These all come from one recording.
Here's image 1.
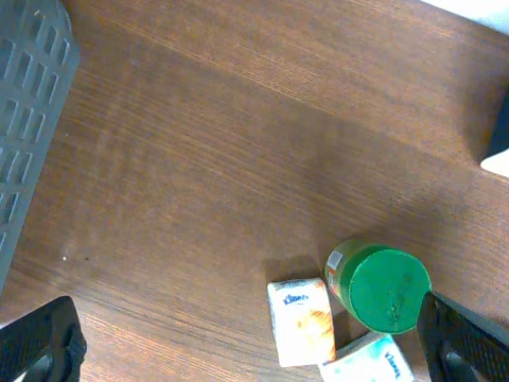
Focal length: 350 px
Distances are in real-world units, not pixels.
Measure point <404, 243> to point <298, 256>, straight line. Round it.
Around 11cm.
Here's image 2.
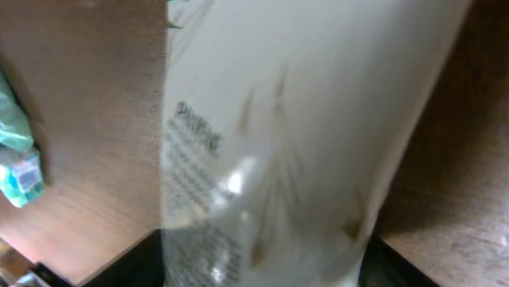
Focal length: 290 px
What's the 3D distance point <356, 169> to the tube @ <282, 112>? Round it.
2cm
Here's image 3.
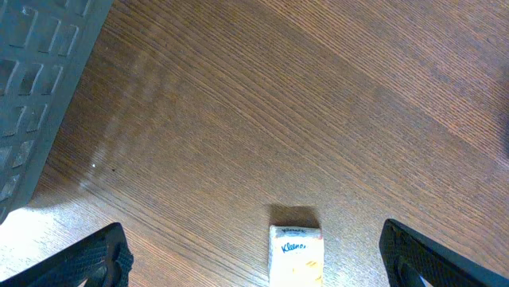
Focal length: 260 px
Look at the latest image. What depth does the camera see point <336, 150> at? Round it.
It's 27cm away.
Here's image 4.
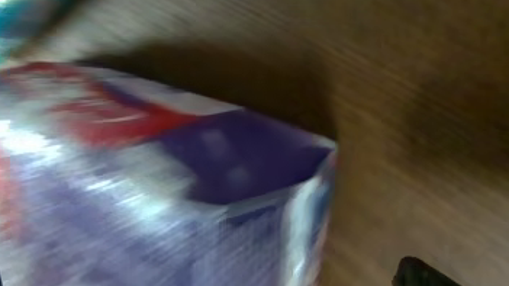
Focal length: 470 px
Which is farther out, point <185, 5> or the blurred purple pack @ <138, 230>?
That's point <185, 5>.
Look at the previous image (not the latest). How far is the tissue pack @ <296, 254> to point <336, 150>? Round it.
Best guess: 11cm.
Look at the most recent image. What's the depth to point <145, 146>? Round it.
About 10cm from the camera.
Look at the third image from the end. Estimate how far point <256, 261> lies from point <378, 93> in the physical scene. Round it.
Close to 5cm.
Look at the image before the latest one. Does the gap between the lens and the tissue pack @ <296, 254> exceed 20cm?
yes
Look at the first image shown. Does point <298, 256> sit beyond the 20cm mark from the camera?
yes
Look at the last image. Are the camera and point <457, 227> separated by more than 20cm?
no
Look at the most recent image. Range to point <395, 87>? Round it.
12cm or so.
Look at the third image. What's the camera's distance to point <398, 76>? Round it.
Roughly 26cm from the viewpoint.
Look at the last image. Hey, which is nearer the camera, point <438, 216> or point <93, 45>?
Point <438, 216>, it seems.
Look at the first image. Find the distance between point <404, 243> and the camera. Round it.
Estimated at 35cm.
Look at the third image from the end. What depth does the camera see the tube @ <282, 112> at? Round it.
It's roughly 7cm from the lens.
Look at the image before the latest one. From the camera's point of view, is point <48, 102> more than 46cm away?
no
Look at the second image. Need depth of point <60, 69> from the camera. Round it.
15cm, roughly.
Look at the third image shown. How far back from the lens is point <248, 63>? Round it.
About 26cm from the camera.
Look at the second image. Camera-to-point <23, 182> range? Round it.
Looks like 24cm.
